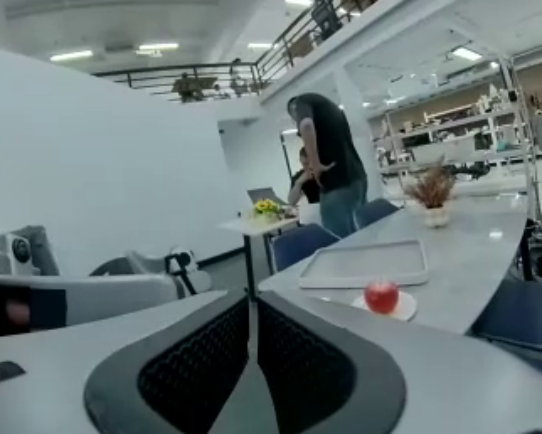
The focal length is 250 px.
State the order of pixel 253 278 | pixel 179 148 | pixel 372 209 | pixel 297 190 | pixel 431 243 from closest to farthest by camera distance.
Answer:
pixel 431 243 < pixel 372 209 < pixel 297 190 < pixel 253 278 < pixel 179 148

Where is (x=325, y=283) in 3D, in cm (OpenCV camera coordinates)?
(16.2, 19.9, 76.2)

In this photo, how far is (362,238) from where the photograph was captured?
43.38 inches

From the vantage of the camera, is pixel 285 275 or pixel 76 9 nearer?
pixel 285 275

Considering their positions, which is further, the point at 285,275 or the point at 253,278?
the point at 253,278

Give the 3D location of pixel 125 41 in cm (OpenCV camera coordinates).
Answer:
(-378.2, -445.0, 495.3)

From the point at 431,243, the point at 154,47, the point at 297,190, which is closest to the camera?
the point at 431,243

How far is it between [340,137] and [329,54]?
104.46 inches

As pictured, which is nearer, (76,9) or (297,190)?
(297,190)

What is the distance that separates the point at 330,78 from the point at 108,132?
330.2 cm

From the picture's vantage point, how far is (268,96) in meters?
4.725

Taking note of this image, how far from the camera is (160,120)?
9.616 feet

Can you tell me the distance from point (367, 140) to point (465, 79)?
146.1 cm

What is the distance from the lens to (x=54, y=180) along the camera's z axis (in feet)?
7.184

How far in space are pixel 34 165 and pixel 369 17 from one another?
4248 millimetres

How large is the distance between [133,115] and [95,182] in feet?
3.128

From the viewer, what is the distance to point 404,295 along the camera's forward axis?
604mm

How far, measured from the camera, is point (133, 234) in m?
2.837

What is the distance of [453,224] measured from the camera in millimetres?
945

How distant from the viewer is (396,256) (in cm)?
81.9

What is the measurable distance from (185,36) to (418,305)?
7.529m

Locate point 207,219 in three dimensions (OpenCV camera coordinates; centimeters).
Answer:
(-86.5, 4.9, 346.0)

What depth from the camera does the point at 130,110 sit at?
8.705 ft
